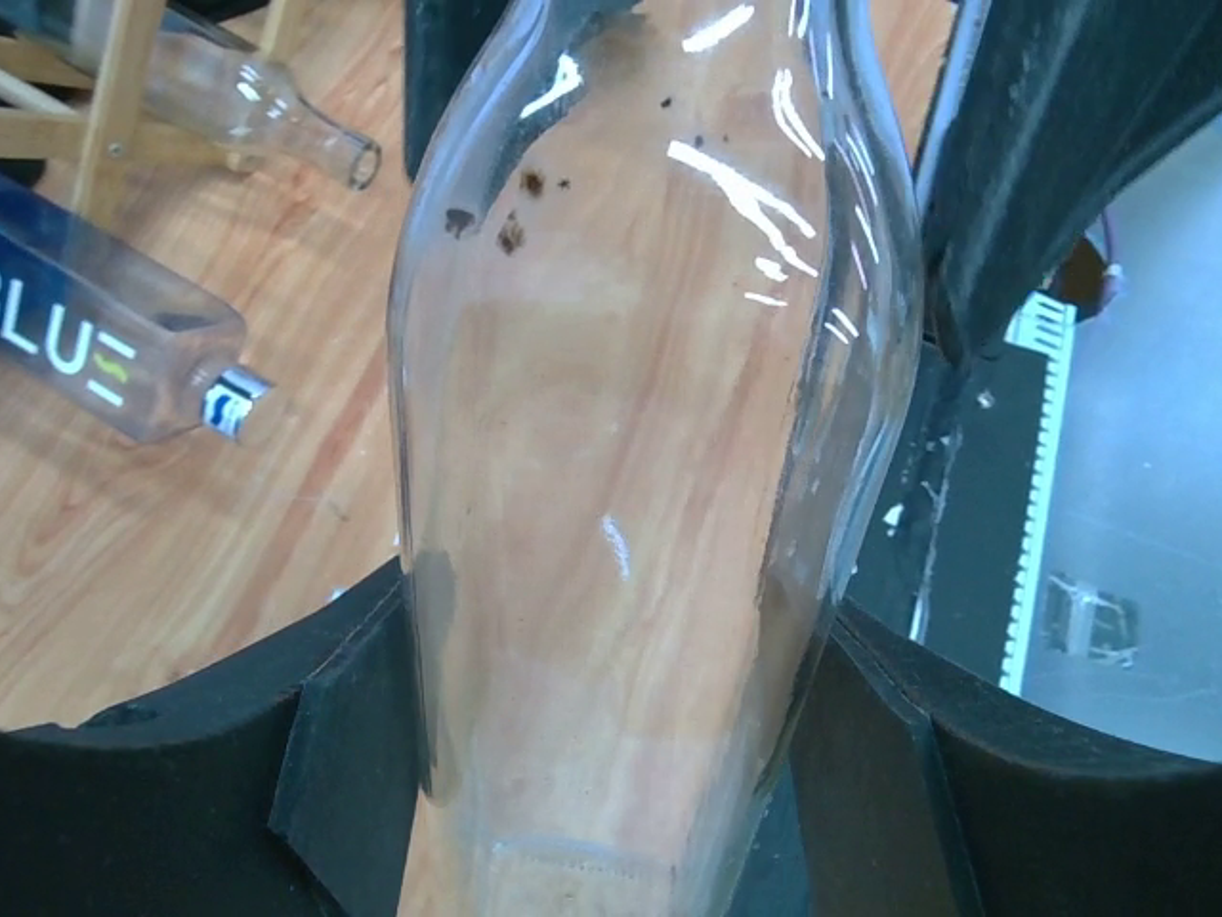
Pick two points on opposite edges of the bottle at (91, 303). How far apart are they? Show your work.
Actual size ~ 7.5 cm
Edge pixels: (45, 381), (127, 245)
Size in the image = sqrt((127 - 45)**2 + (381 - 245)**2) = 159 px
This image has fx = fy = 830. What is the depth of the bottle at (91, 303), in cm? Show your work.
Distance from the camera = focal length * actual size / size in the image = 830 * 7.5 / 159 = 39.2 cm
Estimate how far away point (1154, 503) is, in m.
0.51
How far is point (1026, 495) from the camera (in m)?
0.50
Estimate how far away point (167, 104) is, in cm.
43.8
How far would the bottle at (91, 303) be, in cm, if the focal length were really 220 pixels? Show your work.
Distance from the camera = focal length * actual size / size in the image = 220 * 7.5 / 159 = 10.4 cm
